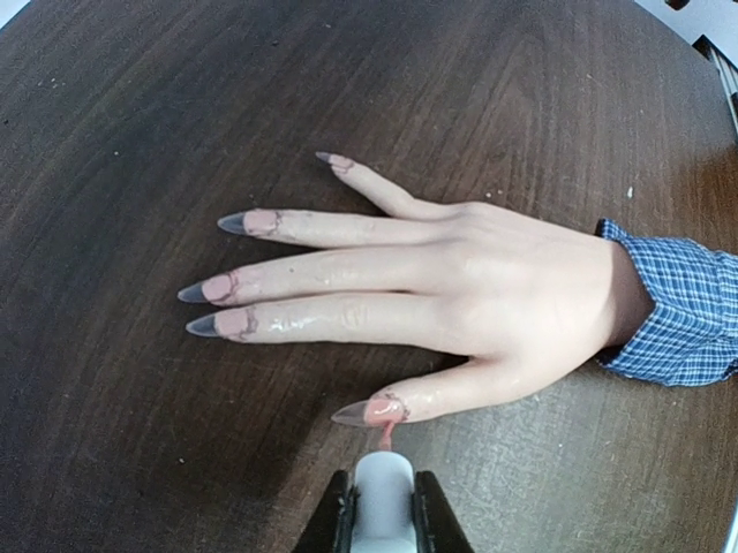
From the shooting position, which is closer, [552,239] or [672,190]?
[552,239]

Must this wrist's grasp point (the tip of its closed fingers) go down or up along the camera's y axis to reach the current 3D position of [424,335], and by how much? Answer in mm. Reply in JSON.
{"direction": "up", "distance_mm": 36}

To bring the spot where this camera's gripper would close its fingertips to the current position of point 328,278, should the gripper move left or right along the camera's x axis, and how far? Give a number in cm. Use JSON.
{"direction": "left", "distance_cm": 1.9}

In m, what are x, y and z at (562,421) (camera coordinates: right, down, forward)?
(0.088, 0.064, 0.165)

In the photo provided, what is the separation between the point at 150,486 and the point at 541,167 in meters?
0.254

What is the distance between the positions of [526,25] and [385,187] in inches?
8.64

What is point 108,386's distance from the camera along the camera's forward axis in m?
0.134

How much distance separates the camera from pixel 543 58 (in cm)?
23.8

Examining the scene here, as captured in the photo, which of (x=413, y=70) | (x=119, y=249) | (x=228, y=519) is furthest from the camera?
(x=413, y=70)

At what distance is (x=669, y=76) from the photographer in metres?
0.283

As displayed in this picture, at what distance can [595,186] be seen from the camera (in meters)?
0.209

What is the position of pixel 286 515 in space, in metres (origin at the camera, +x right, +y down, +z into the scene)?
(-0.037, 0.091, 0.135)

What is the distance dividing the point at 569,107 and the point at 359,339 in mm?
218

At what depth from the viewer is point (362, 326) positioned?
132mm

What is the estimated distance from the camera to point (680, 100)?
273 mm

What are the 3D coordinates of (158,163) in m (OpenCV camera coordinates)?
(-0.109, -0.062, 0.165)

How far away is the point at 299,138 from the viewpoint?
7.12 inches

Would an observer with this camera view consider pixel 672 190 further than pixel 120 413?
Yes

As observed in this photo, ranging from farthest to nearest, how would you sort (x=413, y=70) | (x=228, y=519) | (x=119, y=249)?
(x=413, y=70) > (x=119, y=249) > (x=228, y=519)

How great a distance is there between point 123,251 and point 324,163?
0.104 metres

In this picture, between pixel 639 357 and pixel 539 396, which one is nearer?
pixel 639 357

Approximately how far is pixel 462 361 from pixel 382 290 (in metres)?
0.051

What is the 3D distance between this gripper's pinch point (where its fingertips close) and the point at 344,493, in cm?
2.0

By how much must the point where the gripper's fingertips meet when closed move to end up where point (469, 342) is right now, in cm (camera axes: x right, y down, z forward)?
(3.2, -3.3, 4.7)

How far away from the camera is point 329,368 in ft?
0.507

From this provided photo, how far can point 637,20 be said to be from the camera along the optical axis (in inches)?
12.22

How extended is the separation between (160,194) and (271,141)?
6.0cm
